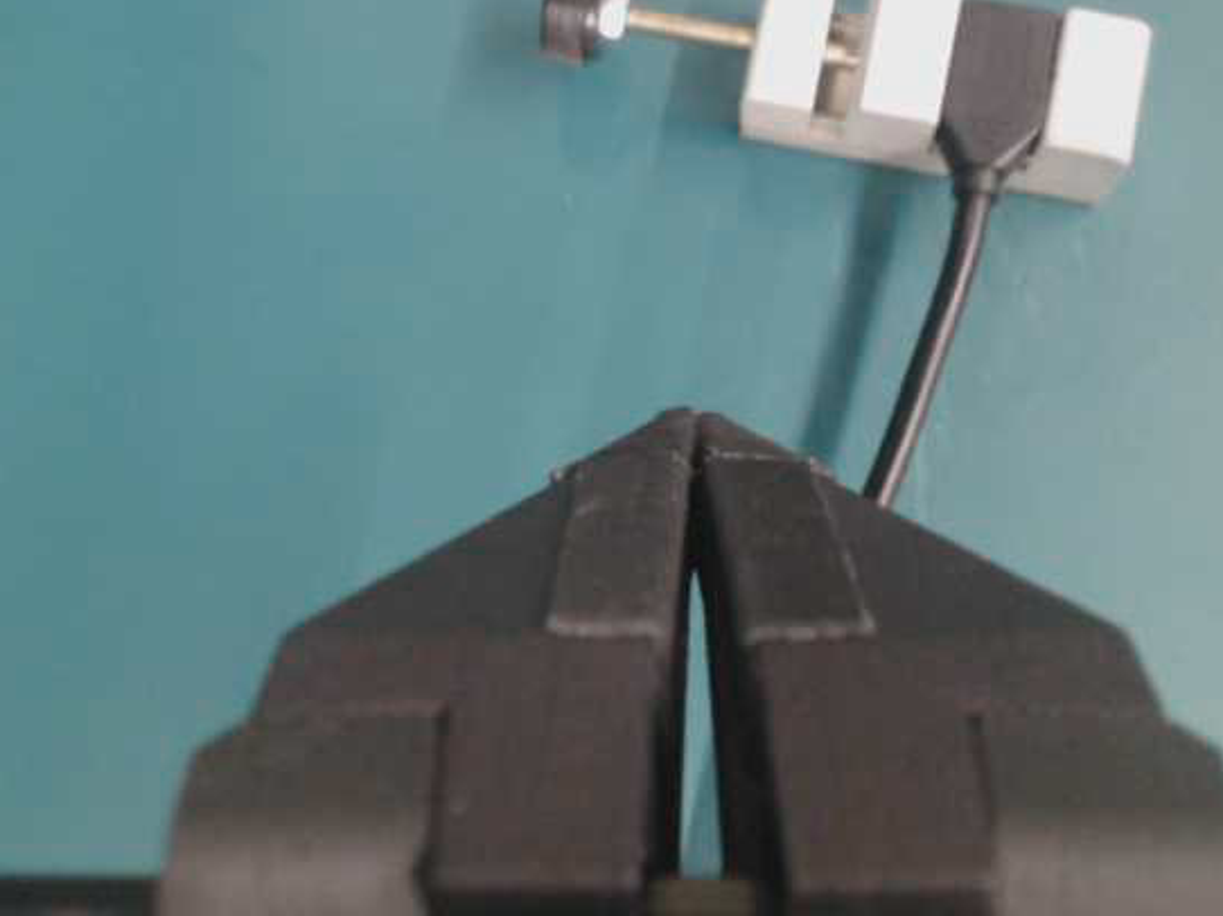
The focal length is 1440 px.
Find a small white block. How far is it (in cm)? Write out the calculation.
Position in the image: (793, 30)
Edges: (754, 48), (823, 61)
Size in the image = √((823 − 754)² + (61 − 48)²) = 70 px
Physical size ≈ 1.2 cm
Depth = focal length × physical size ÷ size in the image = 1440 × 1.2 ÷ 70 = 24.7 cm
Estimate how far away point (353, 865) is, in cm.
6.6
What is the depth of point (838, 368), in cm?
25.0
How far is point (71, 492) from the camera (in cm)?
24.6
